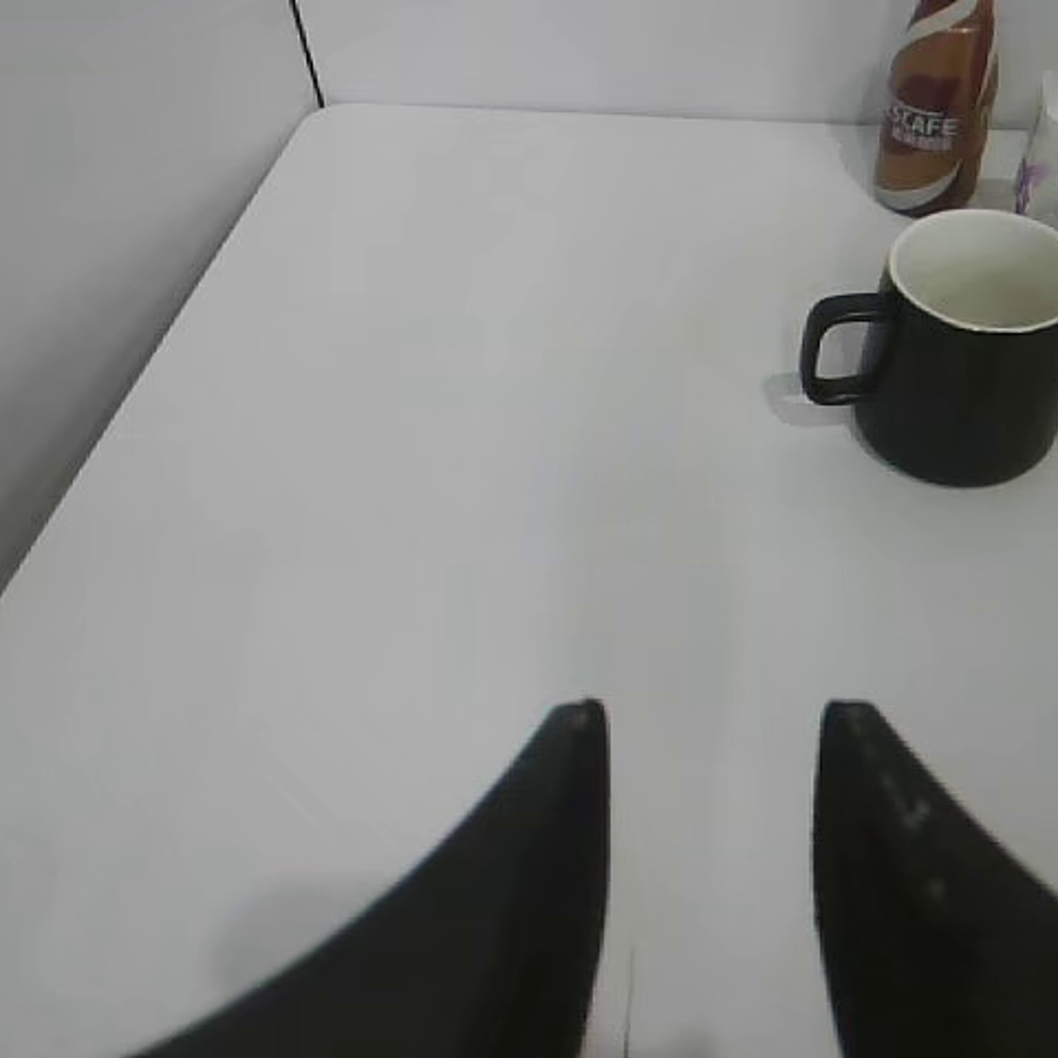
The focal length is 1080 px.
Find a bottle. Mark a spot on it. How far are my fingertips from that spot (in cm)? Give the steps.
Where the fingertips would meet: at (708, 812), depth ≈ 12.0 cm
Bottle: at (944, 65), depth ≈ 54.7 cm
Ahead = object depth − fingertip depth = 54.7 − 12.0 = 42.7 cm
Right of the fingertips ≈ 12.8 cm
Down from the fingertips ≈ -25.0 cm
Straight-line distance = √(ahead² + right² + down²) = √(42.7² + 12.8² + (-25.0)²) = 51.1 cm
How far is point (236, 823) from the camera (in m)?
0.359
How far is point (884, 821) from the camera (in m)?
0.091
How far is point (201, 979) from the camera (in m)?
0.326
